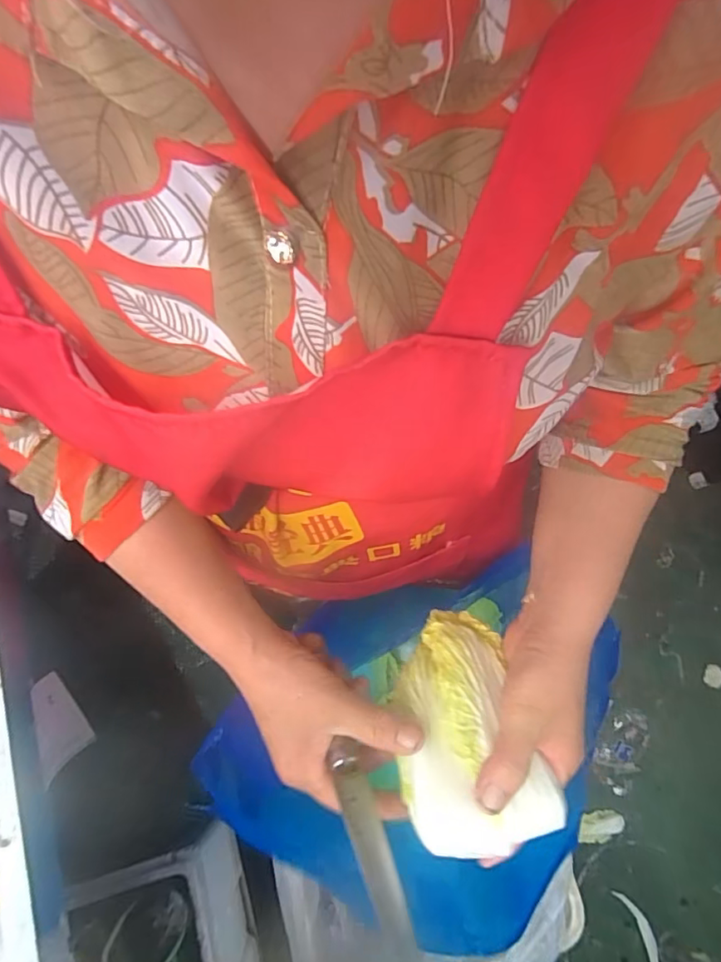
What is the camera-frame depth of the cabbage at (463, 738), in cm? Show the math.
Opposite edges: (432, 611), (527, 841)
Actual span across the view ≈ 15.9 cm
Apparent span = sqrt((527 - 432)^2 + (841 - 611)^2) = 249 px
Focal length ≈ 540 px
Distance = focal length * actual span / apparent span = 540 * 15.9 / 249 = 34.5 cm
